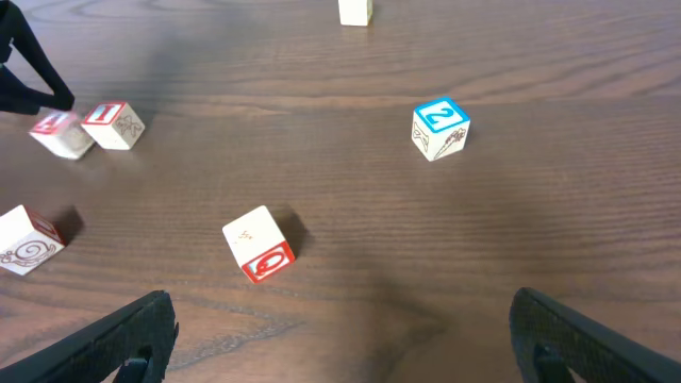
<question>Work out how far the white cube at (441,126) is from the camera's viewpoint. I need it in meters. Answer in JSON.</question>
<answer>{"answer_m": 0.237}</answer>
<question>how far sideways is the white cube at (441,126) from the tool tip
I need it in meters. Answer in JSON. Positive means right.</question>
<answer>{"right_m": 0.070}</answer>
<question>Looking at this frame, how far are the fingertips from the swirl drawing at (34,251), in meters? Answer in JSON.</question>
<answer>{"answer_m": 0.249}</answer>
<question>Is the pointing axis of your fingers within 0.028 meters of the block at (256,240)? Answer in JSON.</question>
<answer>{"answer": false}</answer>
